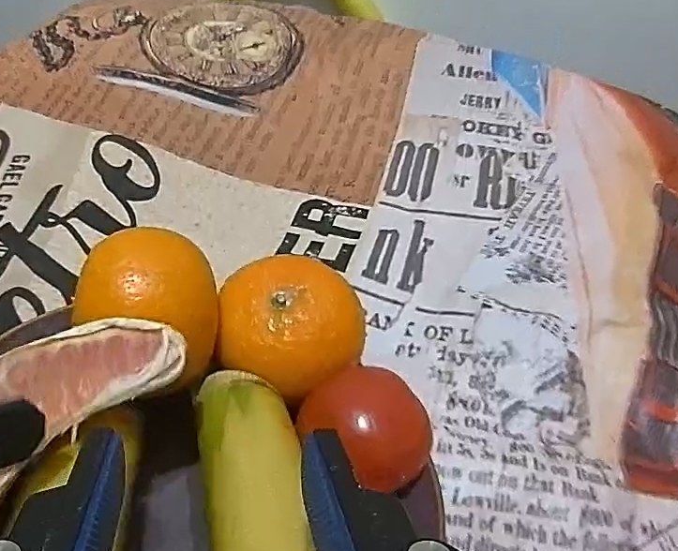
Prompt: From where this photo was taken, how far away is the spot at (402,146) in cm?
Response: 38.3

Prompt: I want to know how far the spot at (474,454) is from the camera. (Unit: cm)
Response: 23.0

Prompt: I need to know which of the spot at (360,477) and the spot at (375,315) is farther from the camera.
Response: spot at (375,315)

